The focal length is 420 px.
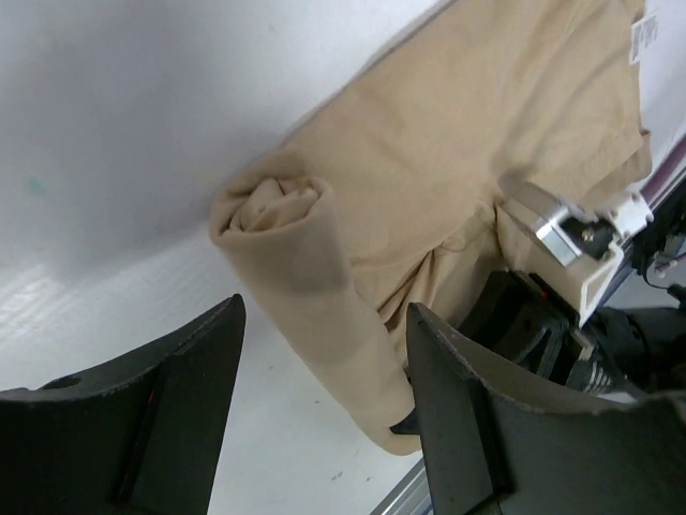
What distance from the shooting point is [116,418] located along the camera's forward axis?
2.62 inches

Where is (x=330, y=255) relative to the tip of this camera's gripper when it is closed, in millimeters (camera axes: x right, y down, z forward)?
(2, -19, 21)

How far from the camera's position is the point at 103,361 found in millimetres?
175

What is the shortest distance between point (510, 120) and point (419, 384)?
0.660 ft

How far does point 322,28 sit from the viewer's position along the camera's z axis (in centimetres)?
17.7

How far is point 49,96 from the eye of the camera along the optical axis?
133 millimetres

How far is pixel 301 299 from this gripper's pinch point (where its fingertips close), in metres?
0.029

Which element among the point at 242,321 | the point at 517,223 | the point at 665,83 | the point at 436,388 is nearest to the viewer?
the point at 436,388

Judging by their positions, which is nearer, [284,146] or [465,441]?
[465,441]

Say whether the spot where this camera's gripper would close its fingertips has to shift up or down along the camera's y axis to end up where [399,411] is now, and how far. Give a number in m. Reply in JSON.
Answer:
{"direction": "down", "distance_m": 0.074}

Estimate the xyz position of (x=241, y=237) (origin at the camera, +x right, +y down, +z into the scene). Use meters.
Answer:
(-0.037, -0.008, 0.158)

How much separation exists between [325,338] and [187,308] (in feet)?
0.210

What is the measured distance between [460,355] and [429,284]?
7.03 inches

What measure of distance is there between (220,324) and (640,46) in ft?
1.279

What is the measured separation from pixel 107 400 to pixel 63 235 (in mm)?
111

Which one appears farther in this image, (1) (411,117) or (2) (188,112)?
(1) (411,117)

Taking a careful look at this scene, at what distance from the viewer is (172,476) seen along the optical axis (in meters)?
0.088

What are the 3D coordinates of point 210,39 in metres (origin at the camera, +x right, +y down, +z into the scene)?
(-0.048, -0.082, 0.154)

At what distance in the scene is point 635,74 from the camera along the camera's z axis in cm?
33.3

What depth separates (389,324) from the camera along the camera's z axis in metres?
0.265

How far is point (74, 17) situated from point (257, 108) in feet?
0.220

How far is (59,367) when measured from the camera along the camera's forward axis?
16.6 cm

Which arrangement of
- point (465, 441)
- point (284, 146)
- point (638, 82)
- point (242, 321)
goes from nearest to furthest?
point (465, 441), point (242, 321), point (284, 146), point (638, 82)

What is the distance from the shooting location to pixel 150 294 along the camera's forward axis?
0.177 metres

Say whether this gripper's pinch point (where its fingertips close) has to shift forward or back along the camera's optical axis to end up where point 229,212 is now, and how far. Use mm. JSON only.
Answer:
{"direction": "forward", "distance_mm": 22}

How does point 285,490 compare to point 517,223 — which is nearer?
point 517,223

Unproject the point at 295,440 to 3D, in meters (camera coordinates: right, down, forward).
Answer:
(-0.030, 0.115, 0.268)
